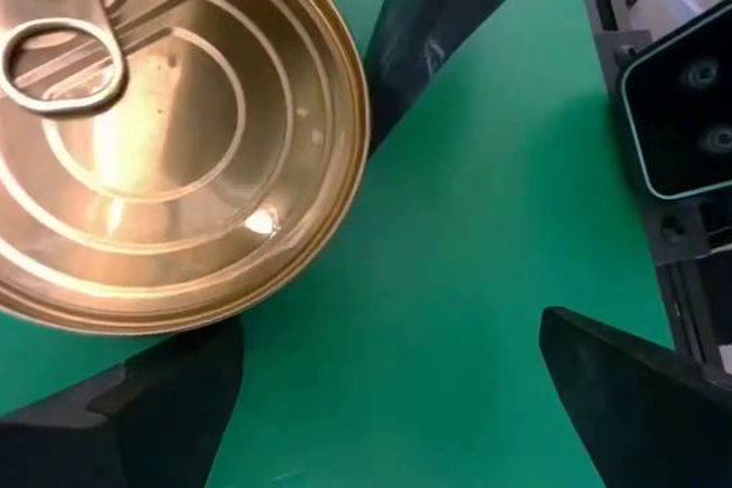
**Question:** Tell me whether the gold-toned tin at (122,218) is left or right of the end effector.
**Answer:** Hmm, left.

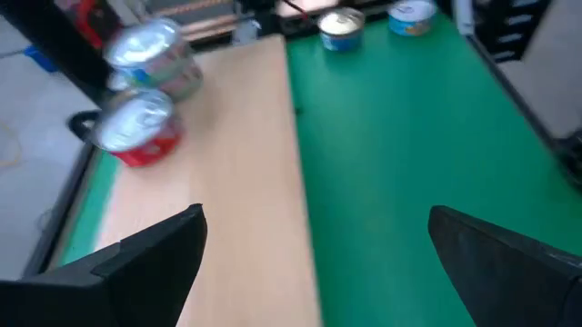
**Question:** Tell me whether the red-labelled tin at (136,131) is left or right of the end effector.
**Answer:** Hmm, left.

